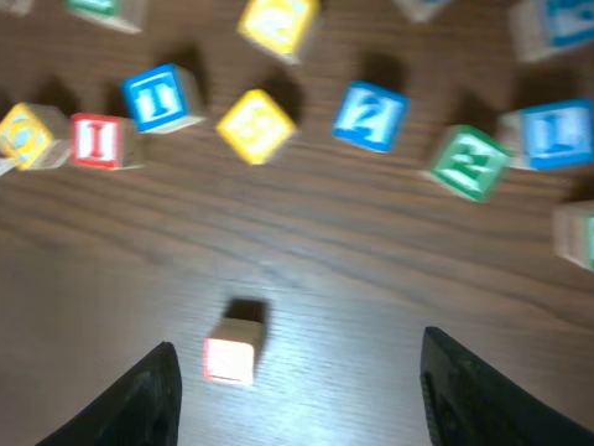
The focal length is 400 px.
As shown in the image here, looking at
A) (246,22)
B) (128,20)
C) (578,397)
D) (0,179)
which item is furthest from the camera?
(0,179)

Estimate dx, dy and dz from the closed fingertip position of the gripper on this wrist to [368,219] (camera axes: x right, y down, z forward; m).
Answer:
(0.046, -0.036, 0.153)

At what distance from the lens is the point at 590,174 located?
227 mm

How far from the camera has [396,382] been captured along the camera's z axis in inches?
10.41

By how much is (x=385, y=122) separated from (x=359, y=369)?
0.160 meters

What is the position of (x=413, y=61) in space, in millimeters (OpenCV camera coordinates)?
(66, -92, 228)

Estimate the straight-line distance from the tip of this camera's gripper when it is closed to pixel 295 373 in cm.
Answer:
19.0

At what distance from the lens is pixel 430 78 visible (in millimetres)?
228

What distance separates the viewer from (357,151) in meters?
0.241

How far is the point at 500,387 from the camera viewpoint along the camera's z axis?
0.220ft

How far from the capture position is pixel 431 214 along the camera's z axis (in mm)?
242

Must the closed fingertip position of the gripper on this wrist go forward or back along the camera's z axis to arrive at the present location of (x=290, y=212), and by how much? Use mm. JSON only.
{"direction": "forward", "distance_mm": 158}

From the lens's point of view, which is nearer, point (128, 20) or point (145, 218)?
point (128, 20)

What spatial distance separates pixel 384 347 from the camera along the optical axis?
10.28 inches

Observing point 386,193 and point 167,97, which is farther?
point 386,193

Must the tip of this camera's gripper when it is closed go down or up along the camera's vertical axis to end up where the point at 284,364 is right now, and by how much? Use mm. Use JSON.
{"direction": "down", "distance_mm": 62}

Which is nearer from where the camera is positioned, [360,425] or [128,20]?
[128,20]

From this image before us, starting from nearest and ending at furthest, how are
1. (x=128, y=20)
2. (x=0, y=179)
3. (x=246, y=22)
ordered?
(x=246, y=22)
(x=128, y=20)
(x=0, y=179)

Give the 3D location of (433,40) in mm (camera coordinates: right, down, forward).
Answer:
(76, -102, 225)

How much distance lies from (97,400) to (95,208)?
0.756 feet

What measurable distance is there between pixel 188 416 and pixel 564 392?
0.251 m

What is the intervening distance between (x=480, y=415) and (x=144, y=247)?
0.245 m

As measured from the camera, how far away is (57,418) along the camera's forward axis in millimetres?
306

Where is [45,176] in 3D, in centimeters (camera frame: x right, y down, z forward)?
(-17.3, -3.2, 27.0)

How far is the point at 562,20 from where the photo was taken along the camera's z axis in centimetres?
18.8

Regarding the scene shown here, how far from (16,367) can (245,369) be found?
0.195 meters

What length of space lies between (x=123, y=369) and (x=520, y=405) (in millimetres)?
291
